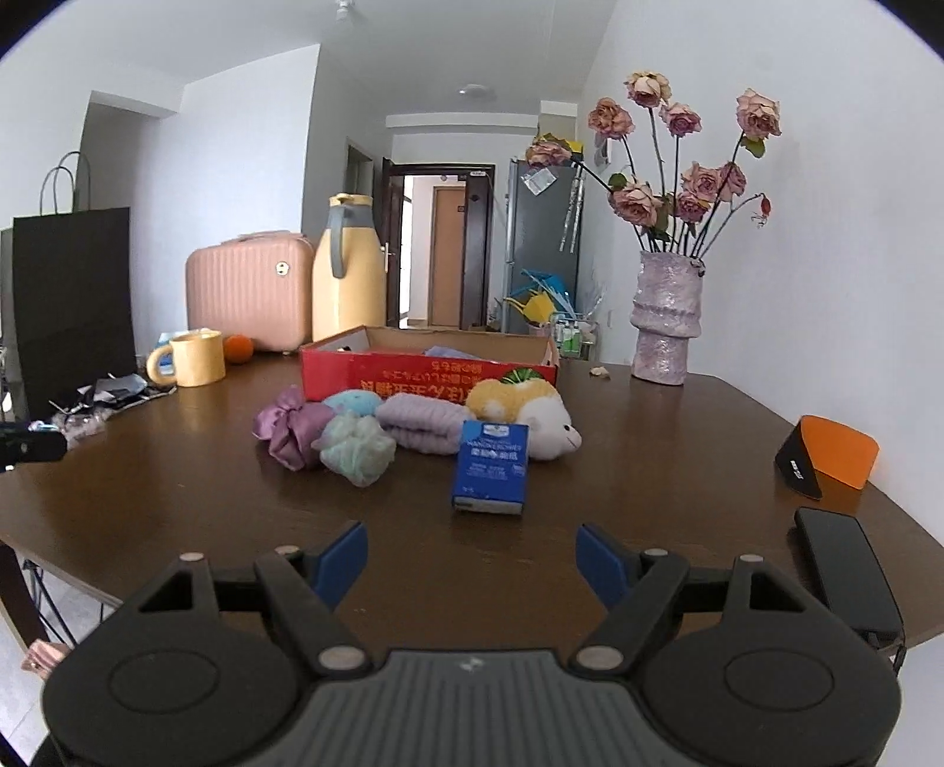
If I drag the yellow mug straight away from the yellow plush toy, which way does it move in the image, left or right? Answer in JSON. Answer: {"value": "left"}
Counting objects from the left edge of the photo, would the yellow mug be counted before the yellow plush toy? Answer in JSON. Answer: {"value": "yes"}
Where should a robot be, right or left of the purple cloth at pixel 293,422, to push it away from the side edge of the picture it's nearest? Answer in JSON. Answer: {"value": "left"}
